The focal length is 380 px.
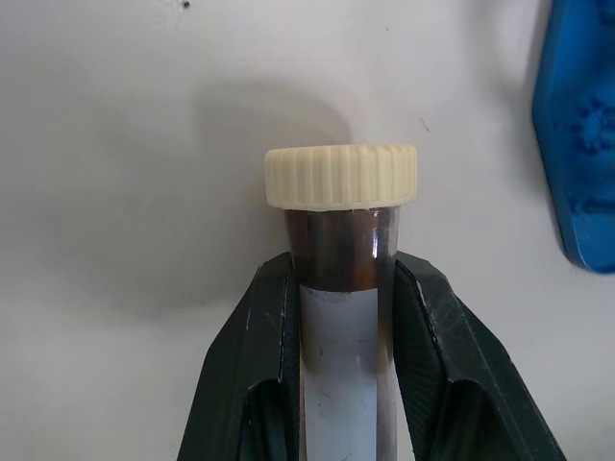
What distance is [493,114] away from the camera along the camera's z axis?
118 millimetres

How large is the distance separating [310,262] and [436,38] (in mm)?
74

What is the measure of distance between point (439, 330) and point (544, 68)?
0.299 feet

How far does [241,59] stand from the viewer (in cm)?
9.3

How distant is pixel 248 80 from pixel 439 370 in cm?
7.8

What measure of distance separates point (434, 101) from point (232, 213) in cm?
6.7

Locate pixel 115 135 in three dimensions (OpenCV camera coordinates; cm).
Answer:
(-4.7, -2.4, 9.3)

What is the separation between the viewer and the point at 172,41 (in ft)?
0.295

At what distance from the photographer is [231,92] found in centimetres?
9.5

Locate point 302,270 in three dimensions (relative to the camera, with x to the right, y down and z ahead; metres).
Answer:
(-0.001, 0.009, 0.084)

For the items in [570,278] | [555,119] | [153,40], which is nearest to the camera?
[153,40]

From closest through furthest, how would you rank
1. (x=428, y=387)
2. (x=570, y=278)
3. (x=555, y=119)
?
(x=428, y=387), (x=555, y=119), (x=570, y=278)

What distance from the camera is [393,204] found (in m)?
0.079

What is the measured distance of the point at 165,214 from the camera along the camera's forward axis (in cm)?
9.9

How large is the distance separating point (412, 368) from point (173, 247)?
0.067m

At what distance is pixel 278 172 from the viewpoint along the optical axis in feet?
0.262

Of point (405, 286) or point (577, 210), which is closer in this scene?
point (405, 286)

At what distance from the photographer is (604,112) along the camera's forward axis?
0.111 metres

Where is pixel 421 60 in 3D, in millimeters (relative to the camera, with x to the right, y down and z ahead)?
(32, -48, 105)

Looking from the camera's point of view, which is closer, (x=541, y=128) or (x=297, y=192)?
(x=297, y=192)

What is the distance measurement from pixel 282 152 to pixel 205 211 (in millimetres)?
33

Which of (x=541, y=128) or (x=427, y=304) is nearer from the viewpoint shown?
(x=427, y=304)

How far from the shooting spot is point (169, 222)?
10.0 cm
